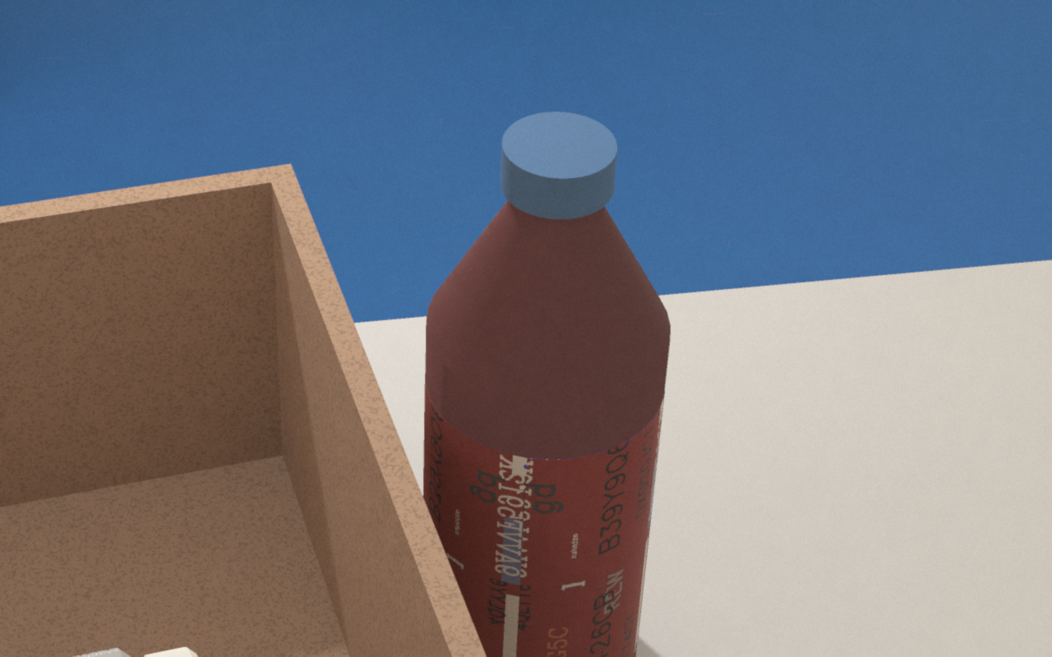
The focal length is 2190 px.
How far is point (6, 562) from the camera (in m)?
0.715
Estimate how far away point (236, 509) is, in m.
0.738
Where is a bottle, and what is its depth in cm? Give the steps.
Position in the image: (547, 405)
Edges: (425, 382), (664, 387)
Size in pixels = √((664 - 425)² + (387 - 382)²) = 239 px
Real size ≈ 6.6 cm
Depth = focal length × real size / size in pixels = 2190 × 6.6 / 239 = 60.5 cm
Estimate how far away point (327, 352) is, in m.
0.637
